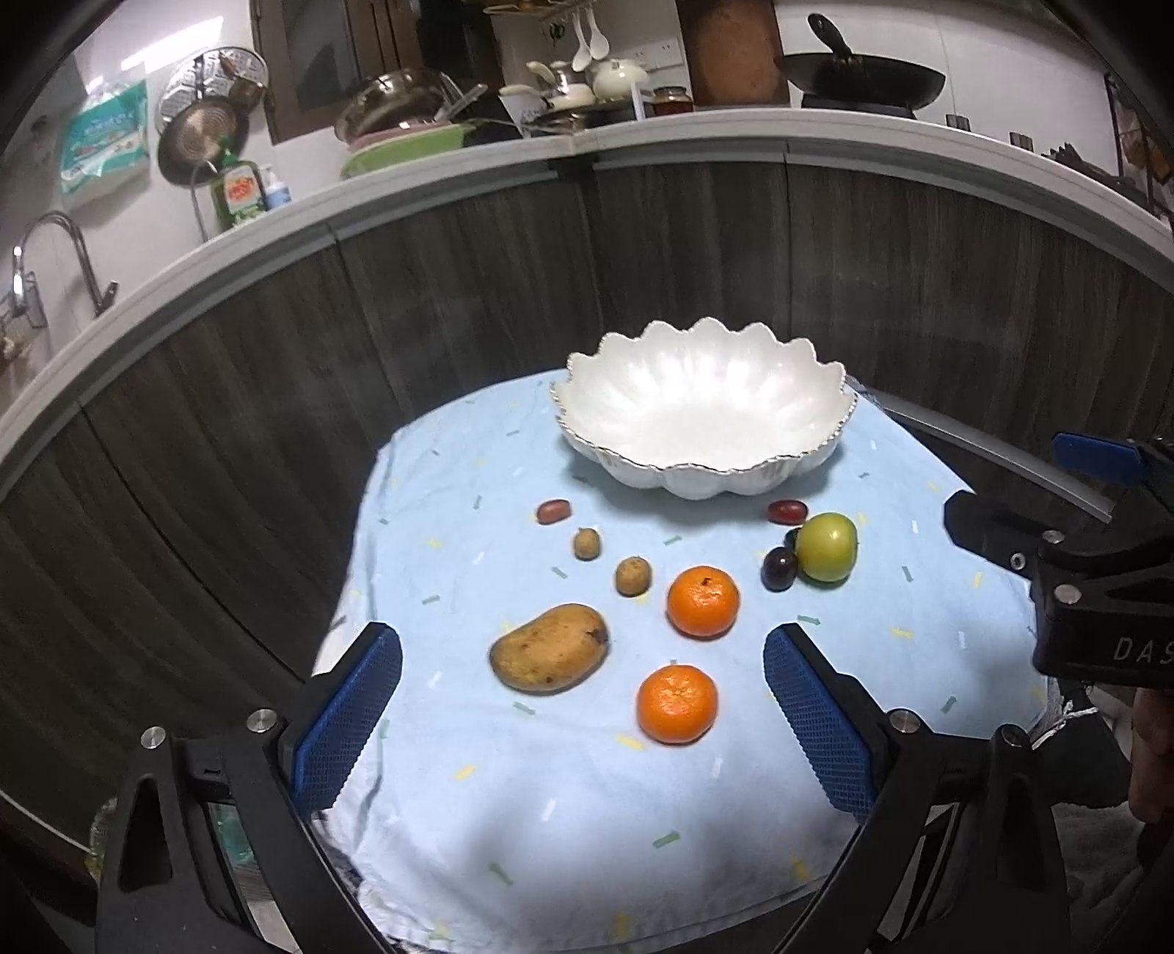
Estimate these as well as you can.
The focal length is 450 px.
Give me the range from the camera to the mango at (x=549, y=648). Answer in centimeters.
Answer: 25.4 cm, roughly.
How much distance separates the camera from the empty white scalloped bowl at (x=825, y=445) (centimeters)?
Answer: 30.1 cm from the camera.
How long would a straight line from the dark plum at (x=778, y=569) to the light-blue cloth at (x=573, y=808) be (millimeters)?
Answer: Around 199 mm.
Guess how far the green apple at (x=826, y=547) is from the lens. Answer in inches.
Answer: It's about 10.4 in away.
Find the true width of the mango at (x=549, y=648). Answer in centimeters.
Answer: 4.9 cm
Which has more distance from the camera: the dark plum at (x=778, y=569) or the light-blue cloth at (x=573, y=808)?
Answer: The more distant is the dark plum.
